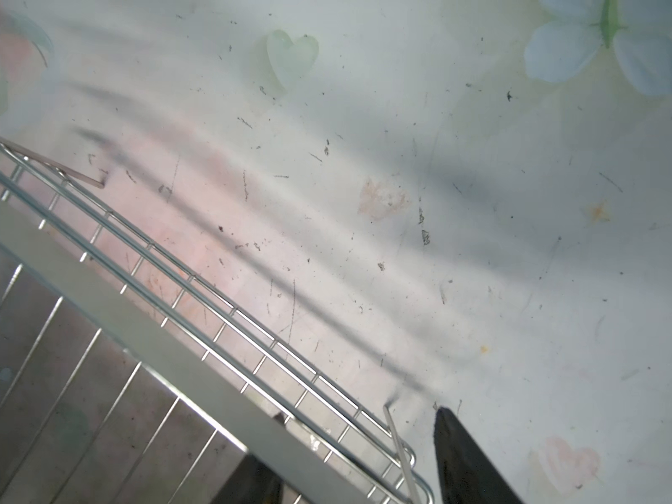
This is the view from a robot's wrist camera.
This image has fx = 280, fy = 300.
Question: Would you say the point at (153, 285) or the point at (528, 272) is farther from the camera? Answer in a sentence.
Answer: Given the point at (153, 285) and the point at (528, 272), the farther one from the lens is the point at (153, 285).

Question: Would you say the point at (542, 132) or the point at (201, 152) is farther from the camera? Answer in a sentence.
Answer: Given the point at (542, 132) and the point at (201, 152), the farther one from the lens is the point at (201, 152).

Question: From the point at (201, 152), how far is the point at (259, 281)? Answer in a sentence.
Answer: A string stretched from the point at (201, 152) to the point at (259, 281) would measure 0.088 m.

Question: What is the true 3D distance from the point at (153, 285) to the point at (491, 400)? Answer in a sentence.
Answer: The segment joining the point at (153, 285) and the point at (491, 400) has a length of 0.234 m.

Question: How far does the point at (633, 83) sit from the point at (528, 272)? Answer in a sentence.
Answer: The direct distance between the point at (528, 272) and the point at (633, 83) works out to 0.118 m.

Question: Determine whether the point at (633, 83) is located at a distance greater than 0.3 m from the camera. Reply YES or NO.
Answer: NO

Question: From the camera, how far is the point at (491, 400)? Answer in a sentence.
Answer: The point at (491, 400) has a depth from the camera of 0.170 m.

